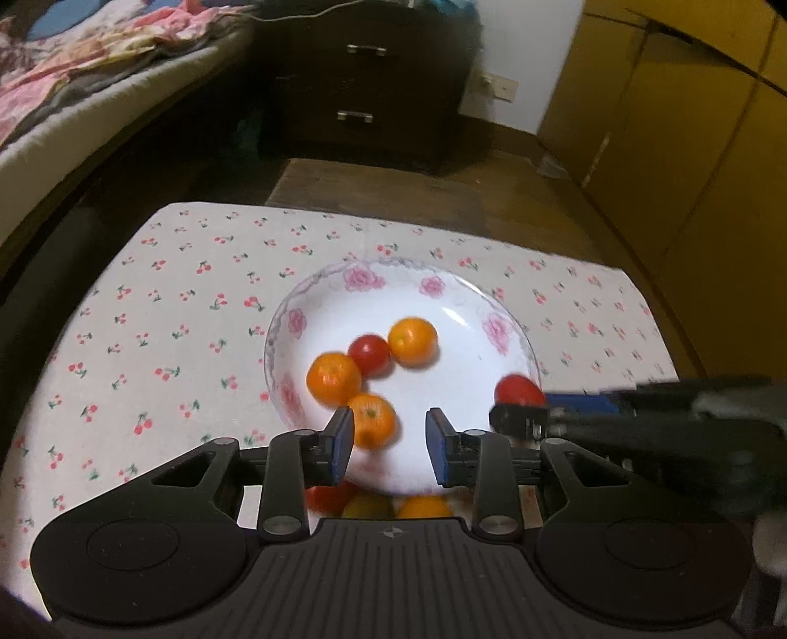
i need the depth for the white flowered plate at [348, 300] 28.2 centimeters.
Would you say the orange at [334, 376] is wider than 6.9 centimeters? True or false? False.
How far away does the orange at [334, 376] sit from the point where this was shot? 21.5 centimeters.
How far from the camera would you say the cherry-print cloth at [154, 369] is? 22.2 centimeters.
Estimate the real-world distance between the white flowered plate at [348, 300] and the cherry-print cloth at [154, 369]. 15.7 centimeters.
